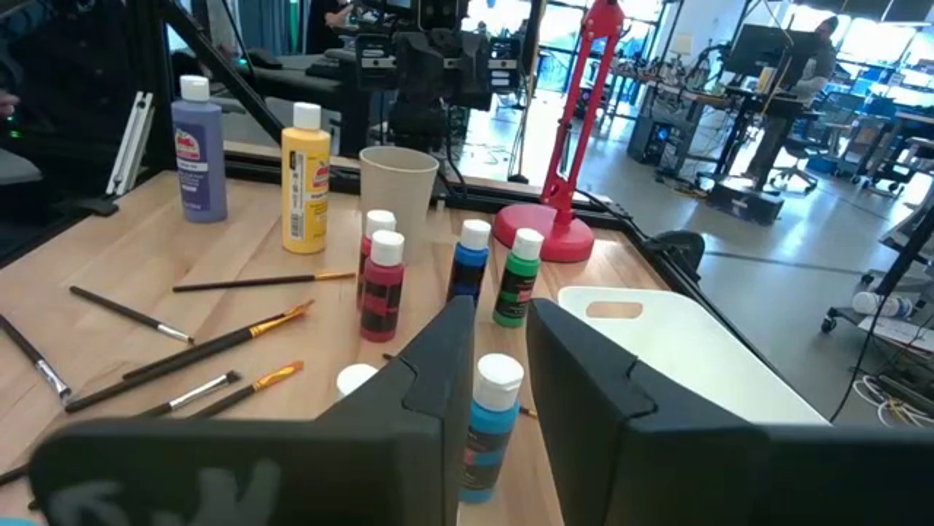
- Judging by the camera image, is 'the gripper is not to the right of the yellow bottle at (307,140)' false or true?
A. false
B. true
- A.
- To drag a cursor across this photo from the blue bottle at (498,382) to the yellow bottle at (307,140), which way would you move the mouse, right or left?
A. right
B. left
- B.
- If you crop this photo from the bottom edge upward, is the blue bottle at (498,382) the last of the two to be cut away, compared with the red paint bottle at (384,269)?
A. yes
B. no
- B.
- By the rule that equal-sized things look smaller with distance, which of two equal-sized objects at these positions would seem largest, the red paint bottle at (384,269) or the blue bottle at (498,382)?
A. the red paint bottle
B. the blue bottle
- B.
